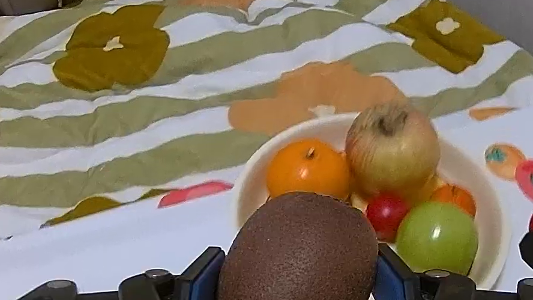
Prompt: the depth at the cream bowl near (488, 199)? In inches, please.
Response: 12.3 in

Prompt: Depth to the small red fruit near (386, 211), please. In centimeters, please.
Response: 30.5 cm

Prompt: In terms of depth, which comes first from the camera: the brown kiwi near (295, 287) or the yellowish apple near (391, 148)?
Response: The brown kiwi

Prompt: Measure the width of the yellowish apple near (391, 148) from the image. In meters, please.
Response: 0.070 m

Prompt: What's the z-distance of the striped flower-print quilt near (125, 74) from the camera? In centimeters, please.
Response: 79.7 cm

